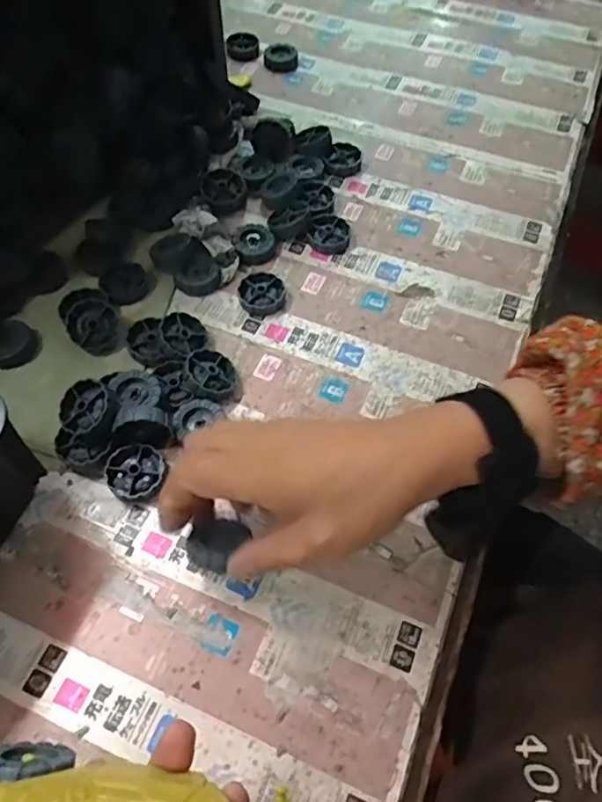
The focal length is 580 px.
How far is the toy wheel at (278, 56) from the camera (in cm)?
65.2
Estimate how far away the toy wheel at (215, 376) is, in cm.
43.2
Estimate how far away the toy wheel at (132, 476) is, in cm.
39.6
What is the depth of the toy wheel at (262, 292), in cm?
48.3
